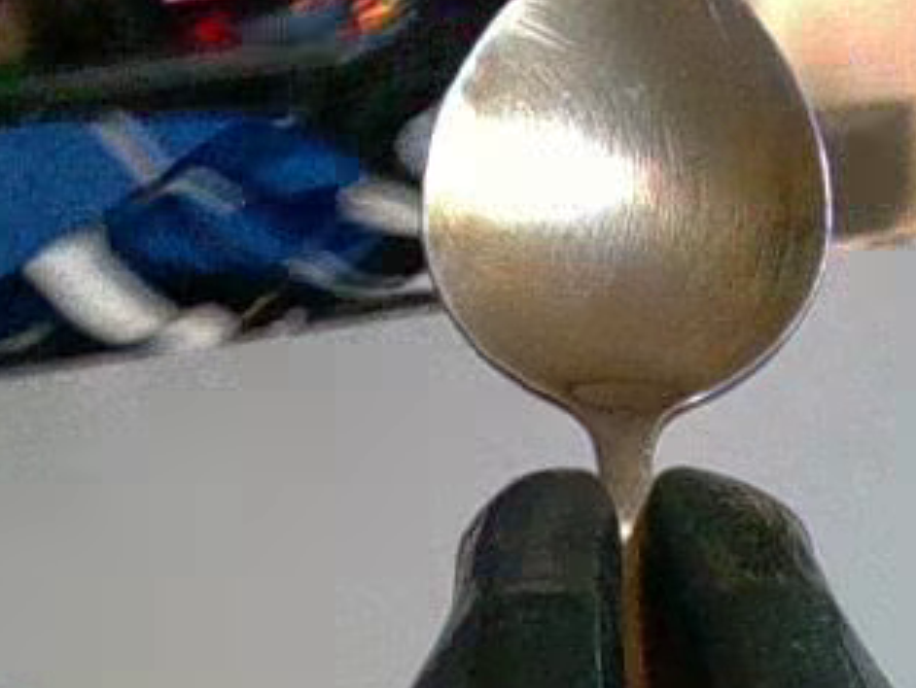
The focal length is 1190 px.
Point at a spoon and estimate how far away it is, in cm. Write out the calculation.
Location: (622, 176)
Edge pixels: (488, 356), (767, 30)
Apparent size = sqrt((767 - 488)**2 + (356 - 30)**2) = 429 px
Real size ~ 4.7 cm
Distance = focal length * real size / apparent size = 1190 * 4.7 / 429 = 13.0 cm
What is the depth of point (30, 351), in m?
0.773
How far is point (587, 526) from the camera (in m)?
0.091
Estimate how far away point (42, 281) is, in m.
0.754
